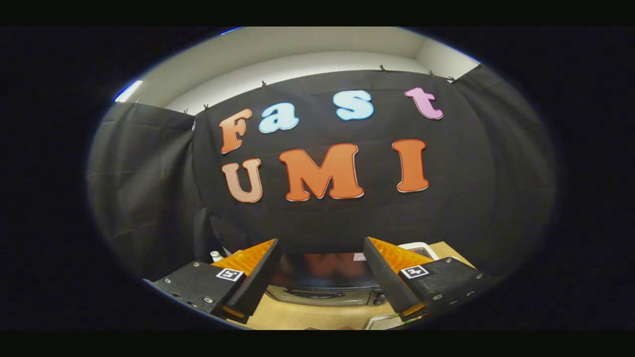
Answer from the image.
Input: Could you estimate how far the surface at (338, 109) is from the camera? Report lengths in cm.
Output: 73.8 centimetres
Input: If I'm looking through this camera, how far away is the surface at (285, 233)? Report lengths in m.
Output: 0.839 metres
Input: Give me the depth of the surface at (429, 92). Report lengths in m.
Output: 0.639 metres
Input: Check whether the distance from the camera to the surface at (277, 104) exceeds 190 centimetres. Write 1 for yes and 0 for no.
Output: 0
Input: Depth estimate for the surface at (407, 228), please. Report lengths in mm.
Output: 719 millimetres
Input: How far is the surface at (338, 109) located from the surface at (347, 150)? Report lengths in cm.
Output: 25.5 centimetres
